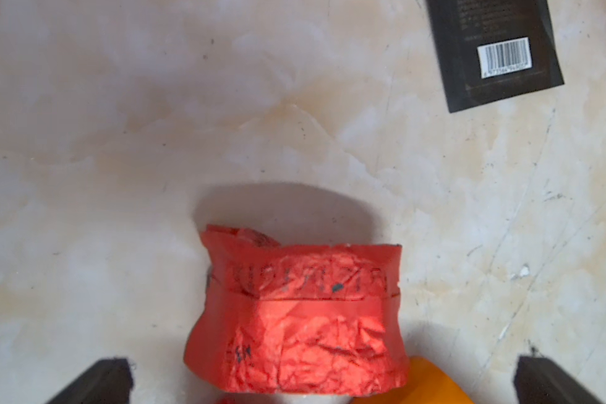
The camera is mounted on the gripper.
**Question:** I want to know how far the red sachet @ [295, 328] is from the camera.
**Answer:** ~15.8 cm

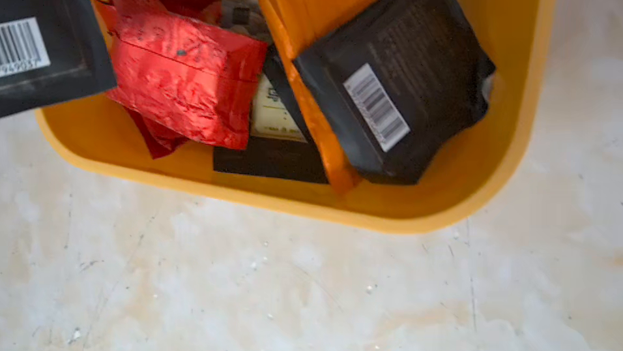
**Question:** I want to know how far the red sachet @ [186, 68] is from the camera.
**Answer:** ~21.8 cm

